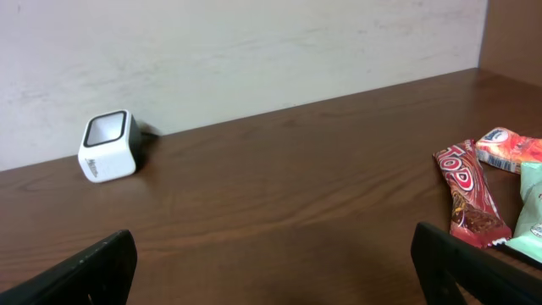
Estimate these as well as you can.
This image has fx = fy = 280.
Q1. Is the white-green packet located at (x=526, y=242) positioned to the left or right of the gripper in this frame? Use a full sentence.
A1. In this image, the white-green packet located at (x=526, y=242) sits on the gripper's right.

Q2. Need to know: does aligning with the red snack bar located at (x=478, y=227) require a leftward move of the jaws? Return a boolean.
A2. False

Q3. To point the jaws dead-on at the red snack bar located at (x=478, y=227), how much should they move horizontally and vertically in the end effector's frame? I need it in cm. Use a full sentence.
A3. The alignment correction needed for the red snack bar located at (x=478, y=227) in the tool frame is 19.3 cm to the right and 9.6 cm down.

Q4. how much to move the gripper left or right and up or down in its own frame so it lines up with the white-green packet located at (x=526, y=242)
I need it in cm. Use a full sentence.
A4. The in-plane displacement from the gripper axis to the white-green packet located at (x=526, y=242) amounts to 21.1 cm to the right and 9.0 cm down.

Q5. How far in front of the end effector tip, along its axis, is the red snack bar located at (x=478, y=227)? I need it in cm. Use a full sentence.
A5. The along-axis distance from the fingertips to the red snack bar located at (x=478, y=227) works out to 12.8 cm.

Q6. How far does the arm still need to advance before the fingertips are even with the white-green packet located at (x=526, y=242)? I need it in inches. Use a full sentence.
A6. The remaining forward travel before the fingers are even with the white-green packet located at (x=526, y=242) is 4.0 in.

